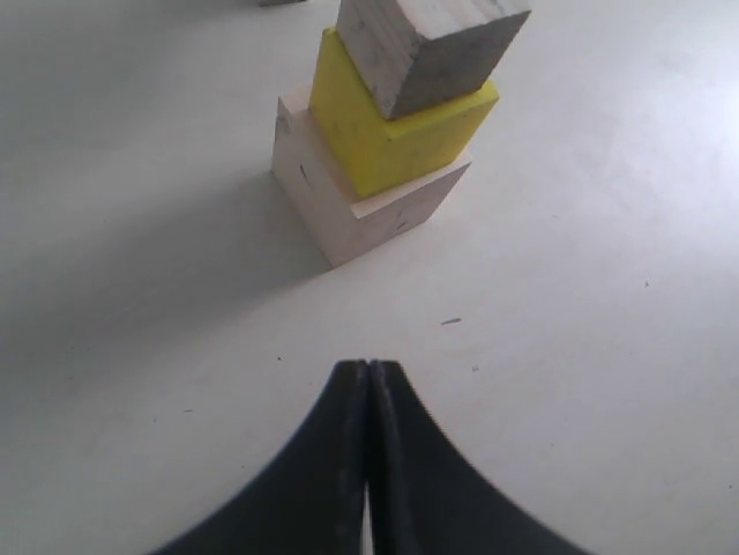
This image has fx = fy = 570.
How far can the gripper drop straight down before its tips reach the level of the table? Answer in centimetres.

21.3

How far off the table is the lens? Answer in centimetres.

33.3

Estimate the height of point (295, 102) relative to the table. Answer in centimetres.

8.2

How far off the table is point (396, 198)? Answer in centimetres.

7.9

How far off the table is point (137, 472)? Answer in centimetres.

0.0

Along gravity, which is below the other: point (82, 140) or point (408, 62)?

point (82, 140)

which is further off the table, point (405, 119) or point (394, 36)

point (394, 36)

